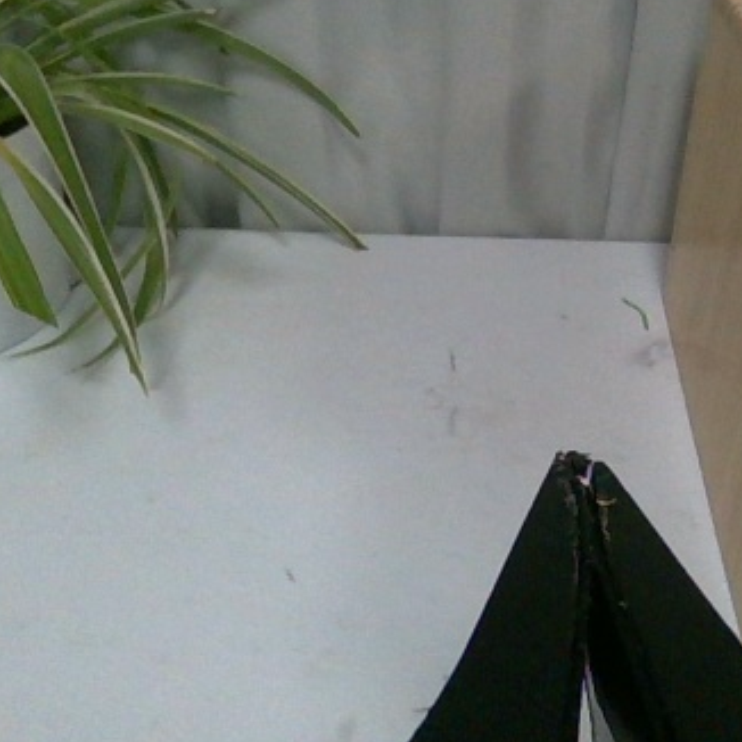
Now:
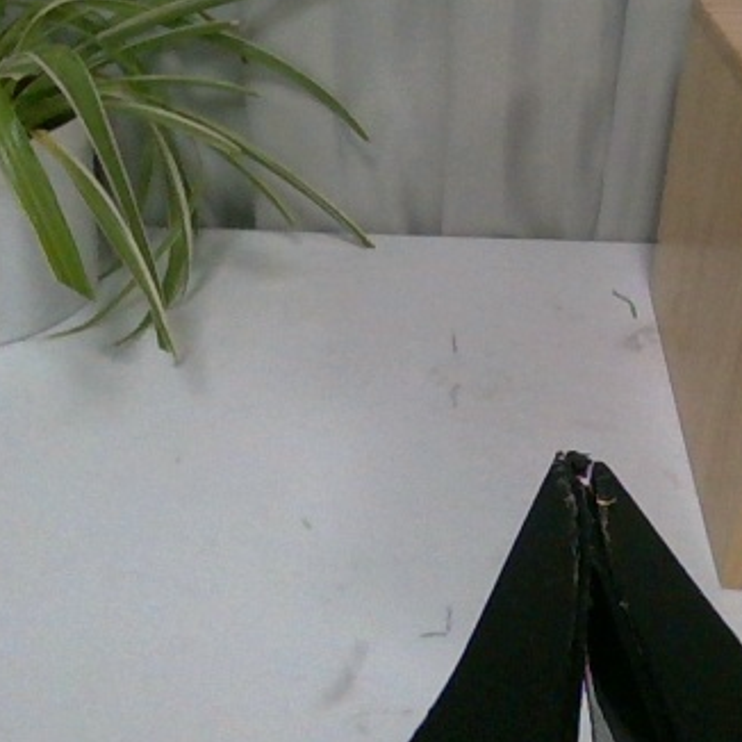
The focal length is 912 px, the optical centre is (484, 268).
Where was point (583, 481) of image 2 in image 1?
on the gripper
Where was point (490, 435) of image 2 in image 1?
[491, 468]
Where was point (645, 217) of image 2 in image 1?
[657, 215]
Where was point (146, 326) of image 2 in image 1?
[117, 347]
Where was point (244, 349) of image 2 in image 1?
[225, 368]
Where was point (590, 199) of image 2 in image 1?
[599, 195]
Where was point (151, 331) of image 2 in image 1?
[121, 352]
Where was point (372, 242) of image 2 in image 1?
[364, 243]
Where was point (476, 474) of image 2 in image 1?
[476, 514]
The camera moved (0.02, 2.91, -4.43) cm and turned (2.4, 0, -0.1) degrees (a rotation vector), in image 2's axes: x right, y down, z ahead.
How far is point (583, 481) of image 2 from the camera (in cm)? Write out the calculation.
Same point in image 1: it moves with the camera, so can't triangulate
Depth ~ 9.2 cm
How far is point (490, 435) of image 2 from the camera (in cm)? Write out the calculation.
Same point in image 1: (491, 468)
Lens distortion: small
Corrected for the turn = (491, 468) rotated by (-2.4, 0, 0.1) degrees = (491, 508)
Shift in y = 508 - 435 = 73 px
Pixels from centre = 508 - 268 = 240 px
Depth = (focal length * move down - pixels from centre * move ahead) / shift = (912 * 2.91 - 240 * (-4.43)) / 73 = (2653.92 - (-1063.2)) / 73 = 3717.12 / 73 = 50.9 cm
